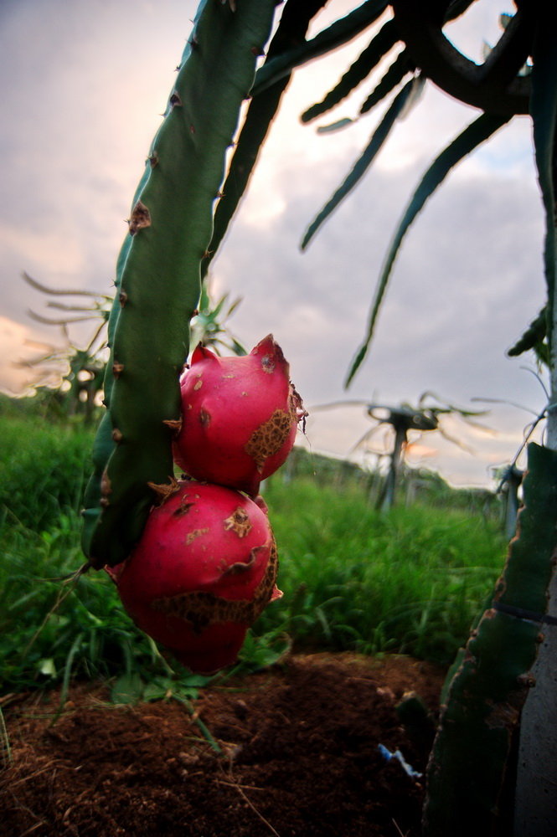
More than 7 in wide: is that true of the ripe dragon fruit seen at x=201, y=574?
Nope.
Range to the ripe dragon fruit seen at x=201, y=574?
417 mm.
